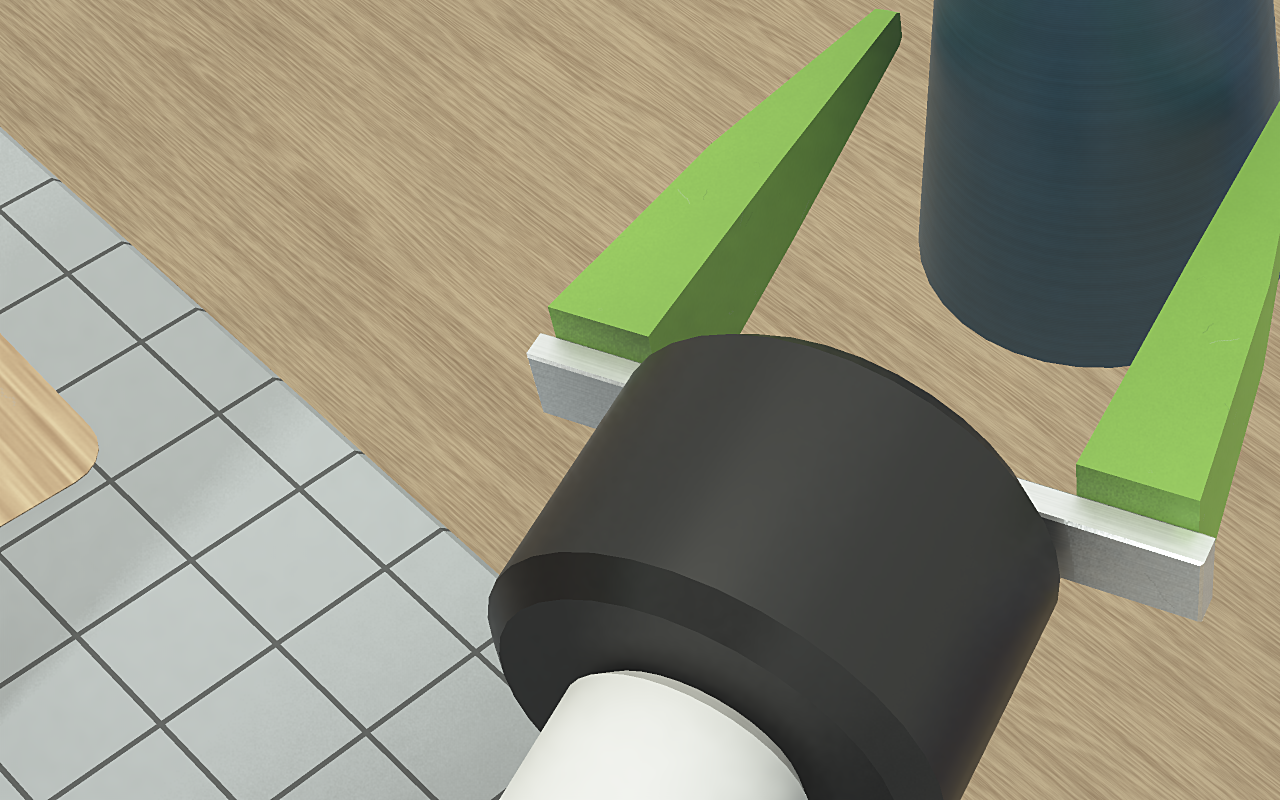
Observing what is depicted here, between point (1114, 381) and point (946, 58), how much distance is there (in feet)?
3.331

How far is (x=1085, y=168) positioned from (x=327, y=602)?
0.171 meters

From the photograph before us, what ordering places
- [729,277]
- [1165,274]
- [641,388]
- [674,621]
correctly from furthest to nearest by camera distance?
1. [1165,274]
2. [729,277]
3. [641,388]
4. [674,621]

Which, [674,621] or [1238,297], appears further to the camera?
[1238,297]

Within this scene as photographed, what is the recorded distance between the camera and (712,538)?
333 mm

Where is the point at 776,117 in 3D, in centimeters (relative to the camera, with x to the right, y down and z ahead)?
(2.5, -5.3, 43.3)

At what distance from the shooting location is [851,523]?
336 millimetres

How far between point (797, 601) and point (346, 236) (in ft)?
3.862

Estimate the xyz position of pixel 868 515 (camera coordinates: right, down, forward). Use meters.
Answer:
(0.033, 0.017, 0.338)

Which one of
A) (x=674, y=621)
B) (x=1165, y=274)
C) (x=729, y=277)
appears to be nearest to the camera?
(x=674, y=621)

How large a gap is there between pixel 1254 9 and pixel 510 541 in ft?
3.071

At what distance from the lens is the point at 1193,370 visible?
1.225ft

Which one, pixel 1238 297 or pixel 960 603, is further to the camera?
pixel 1238 297

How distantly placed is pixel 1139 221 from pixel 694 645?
0.496 feet

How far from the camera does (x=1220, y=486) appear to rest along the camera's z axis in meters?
0.375

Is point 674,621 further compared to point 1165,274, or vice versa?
point 1165,274

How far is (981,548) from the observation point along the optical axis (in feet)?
1.136

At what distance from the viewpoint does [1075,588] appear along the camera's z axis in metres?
1.318

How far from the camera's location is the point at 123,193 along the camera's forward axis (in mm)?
1496

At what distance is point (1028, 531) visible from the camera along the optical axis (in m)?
0.355

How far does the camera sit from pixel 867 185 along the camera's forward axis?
5.019ft

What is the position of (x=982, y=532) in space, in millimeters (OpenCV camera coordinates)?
(51, 20, 347)

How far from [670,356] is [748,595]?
0.054m
